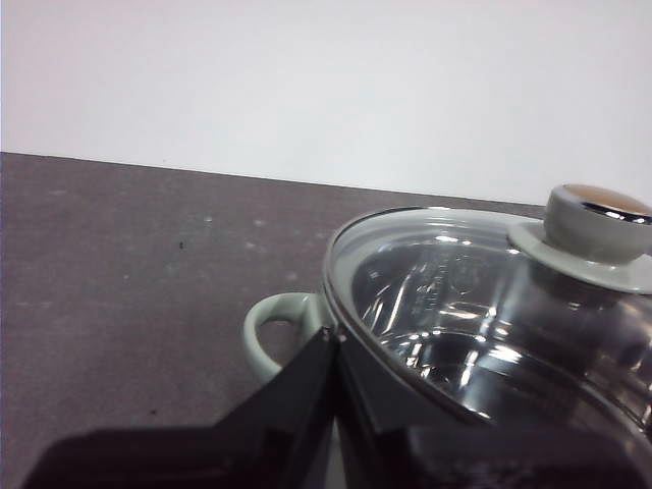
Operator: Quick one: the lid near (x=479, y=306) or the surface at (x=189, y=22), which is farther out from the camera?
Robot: surface at (x=189, y=22)
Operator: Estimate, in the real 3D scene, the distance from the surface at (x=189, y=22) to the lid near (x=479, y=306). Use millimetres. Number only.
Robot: 584
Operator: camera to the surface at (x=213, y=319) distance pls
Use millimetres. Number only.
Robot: 403
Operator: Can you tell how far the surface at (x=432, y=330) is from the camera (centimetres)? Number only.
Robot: 32.7
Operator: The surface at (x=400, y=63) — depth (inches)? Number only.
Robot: 29.6
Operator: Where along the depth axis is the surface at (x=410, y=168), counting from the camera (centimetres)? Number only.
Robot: 84.0
